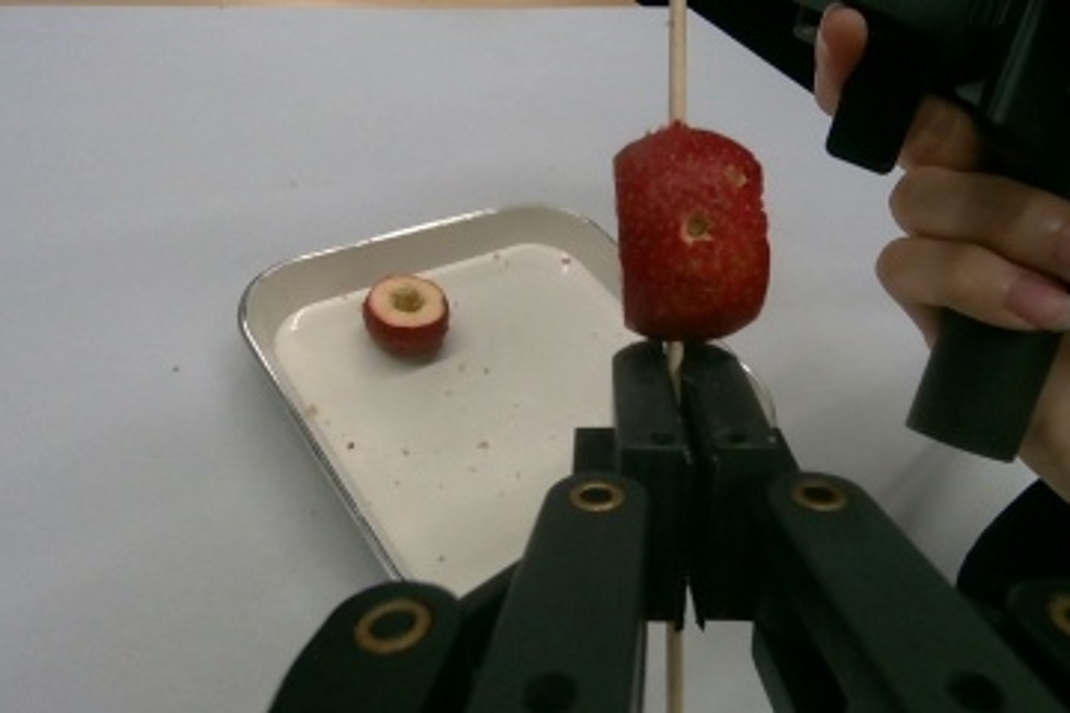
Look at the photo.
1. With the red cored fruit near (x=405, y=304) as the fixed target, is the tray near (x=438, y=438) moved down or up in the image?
up
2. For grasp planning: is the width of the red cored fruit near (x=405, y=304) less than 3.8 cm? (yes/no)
yes
